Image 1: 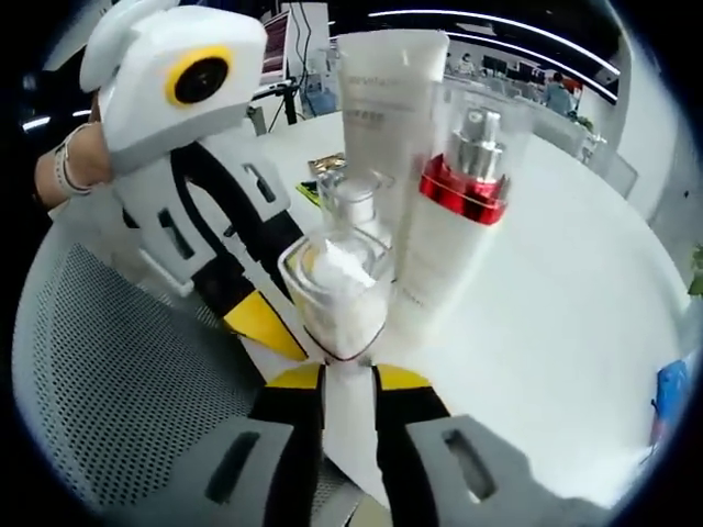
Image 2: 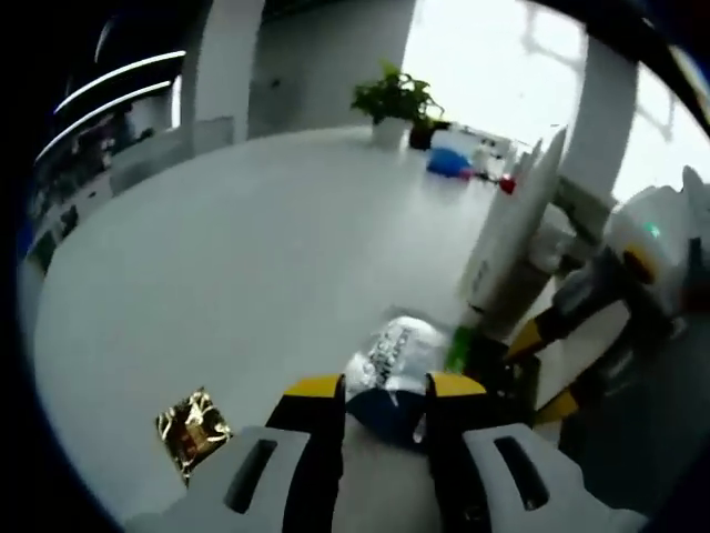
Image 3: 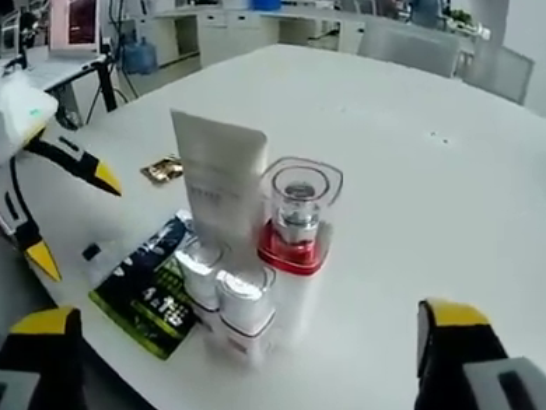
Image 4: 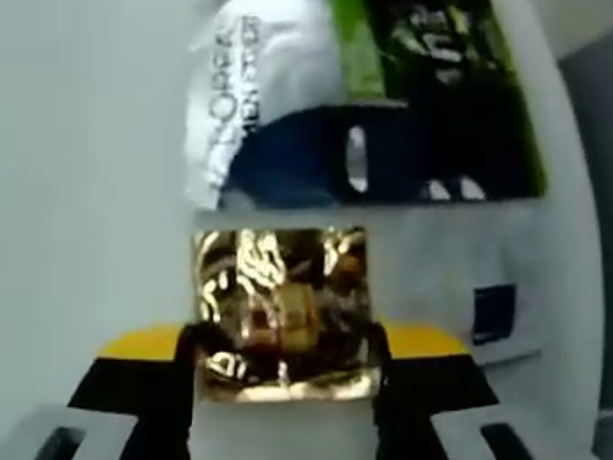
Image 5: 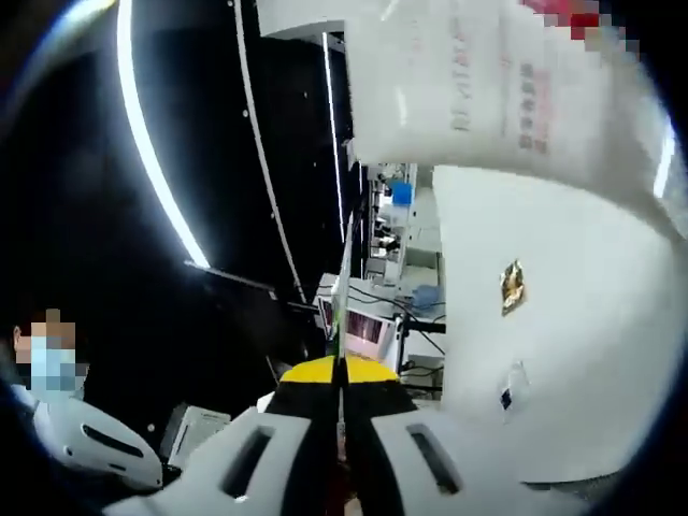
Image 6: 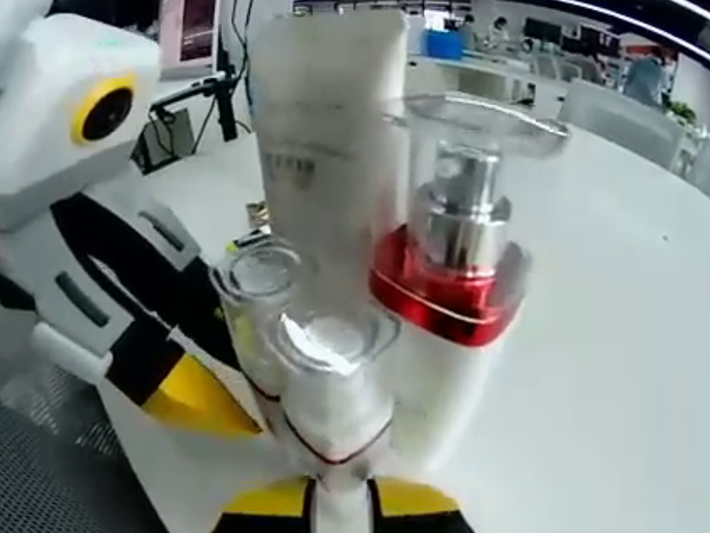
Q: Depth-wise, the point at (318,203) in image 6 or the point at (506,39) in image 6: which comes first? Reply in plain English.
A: It looks like the point at (318,203) in image 6 is nearer.
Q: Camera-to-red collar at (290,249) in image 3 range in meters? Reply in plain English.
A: 0.154 metres.
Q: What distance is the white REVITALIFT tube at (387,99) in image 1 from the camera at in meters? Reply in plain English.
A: 0.081 metres.
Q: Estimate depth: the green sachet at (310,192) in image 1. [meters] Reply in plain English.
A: Maybe 0.305 metres.
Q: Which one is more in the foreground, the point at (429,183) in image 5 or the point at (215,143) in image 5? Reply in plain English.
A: the point at (215,143) in image 5
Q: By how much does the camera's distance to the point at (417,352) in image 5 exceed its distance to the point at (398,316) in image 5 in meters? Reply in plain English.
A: The point at (417,352) in image 5 is farther by 1.284 metres.
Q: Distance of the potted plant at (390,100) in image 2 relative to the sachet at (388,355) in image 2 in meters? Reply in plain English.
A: 0.930 metres
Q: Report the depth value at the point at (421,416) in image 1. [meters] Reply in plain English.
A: 0.061 metres from the camera.
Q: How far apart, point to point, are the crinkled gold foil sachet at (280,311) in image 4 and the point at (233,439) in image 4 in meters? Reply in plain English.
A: Roughly 0.054 metres.
